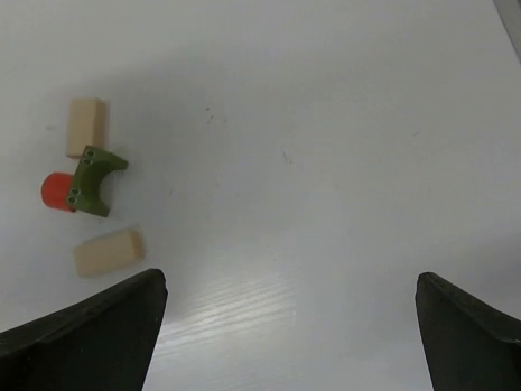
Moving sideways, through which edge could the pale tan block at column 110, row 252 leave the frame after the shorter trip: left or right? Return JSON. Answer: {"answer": "left"}
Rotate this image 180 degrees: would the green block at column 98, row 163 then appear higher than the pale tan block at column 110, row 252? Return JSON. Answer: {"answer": "no"}
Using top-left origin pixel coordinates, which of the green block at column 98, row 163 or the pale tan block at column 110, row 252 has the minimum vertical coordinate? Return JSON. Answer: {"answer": "the green block"}
